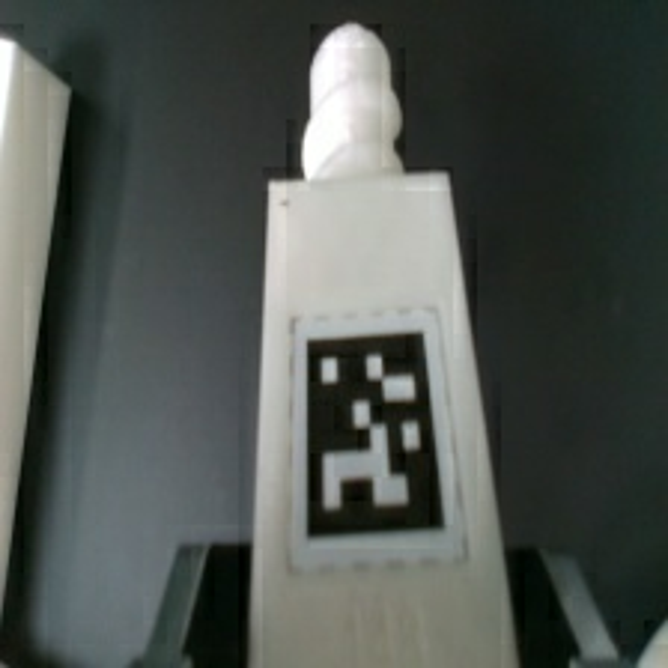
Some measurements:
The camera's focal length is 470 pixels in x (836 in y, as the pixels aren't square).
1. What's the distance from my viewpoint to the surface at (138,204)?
About 8.3 inches from the camera.
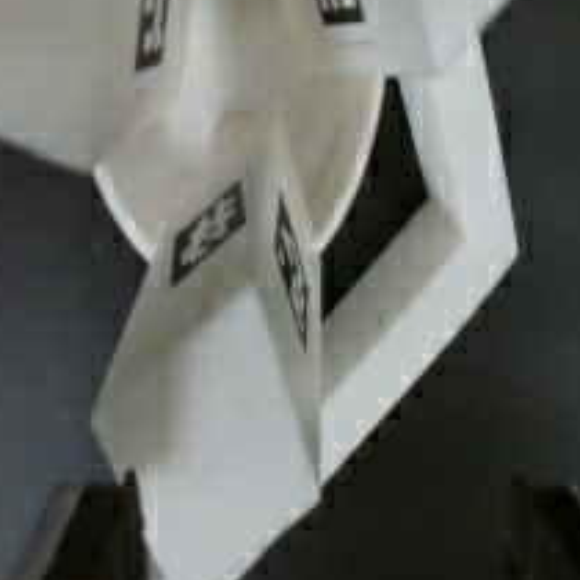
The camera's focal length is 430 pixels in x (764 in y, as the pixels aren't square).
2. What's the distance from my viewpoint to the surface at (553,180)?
About 8.5 inches from the camera.
